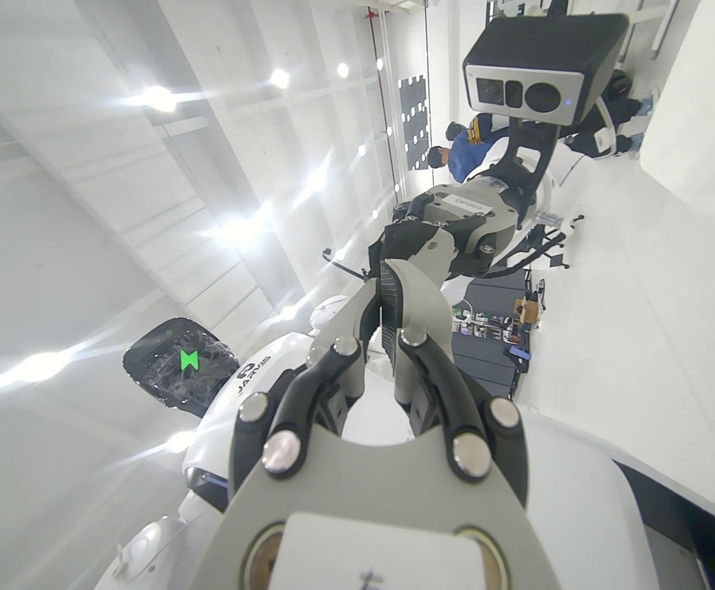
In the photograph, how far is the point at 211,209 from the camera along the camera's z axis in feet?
11.783

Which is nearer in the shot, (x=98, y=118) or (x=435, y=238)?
(x=435, y=238)

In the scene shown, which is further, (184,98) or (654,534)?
(184,98)

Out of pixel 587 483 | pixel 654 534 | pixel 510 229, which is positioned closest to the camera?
pixel 510 229

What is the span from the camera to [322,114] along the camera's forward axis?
4.638 meters

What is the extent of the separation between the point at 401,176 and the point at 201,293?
526.5 cm

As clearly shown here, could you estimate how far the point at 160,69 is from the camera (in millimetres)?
2945

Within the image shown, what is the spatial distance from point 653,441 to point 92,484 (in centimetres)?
489.5

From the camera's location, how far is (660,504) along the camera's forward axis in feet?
1.168

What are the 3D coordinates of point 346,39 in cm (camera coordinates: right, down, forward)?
(-62.5, -449.1, 473.2)

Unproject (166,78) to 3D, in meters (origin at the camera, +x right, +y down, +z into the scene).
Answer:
(-2.566, -2.379, 3.001)

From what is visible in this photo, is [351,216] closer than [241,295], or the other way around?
[241,295]

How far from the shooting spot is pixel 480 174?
22.4cm

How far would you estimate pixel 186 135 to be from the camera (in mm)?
3236

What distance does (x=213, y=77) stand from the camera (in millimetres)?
3316

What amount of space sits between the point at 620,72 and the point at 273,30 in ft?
14.675

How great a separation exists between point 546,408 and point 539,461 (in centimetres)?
345.2

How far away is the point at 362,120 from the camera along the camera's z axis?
17.614 ft

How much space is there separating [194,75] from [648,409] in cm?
535.8

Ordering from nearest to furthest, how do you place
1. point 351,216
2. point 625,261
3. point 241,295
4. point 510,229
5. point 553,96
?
point 553,96 < point 510,229 < point 625,261 < point 241,295 < point 351,216

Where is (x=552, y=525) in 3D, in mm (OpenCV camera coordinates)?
(171, 246, 245)

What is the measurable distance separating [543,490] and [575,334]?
9.325 feet

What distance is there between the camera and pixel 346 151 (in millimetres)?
5183
